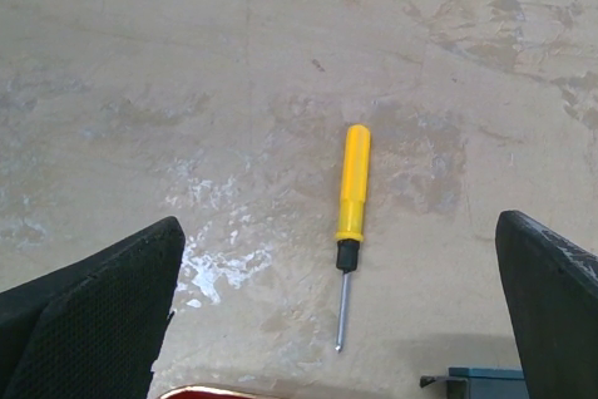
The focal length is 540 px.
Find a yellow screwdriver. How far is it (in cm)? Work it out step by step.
Position in the image: (357, 139)
Endpoints: (336, 350), (361, 125)
Apparent size = sqrt((361 - 336)^2 + (350 - 125)^2) = 226 px
Physical size ≈ 14.4 cm
Distance = focal length * physical size / apparent size = 540 * 14.4 / 226 = 34.4 cm
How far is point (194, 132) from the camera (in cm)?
37.2
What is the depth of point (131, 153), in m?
0.360
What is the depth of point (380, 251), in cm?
35.7
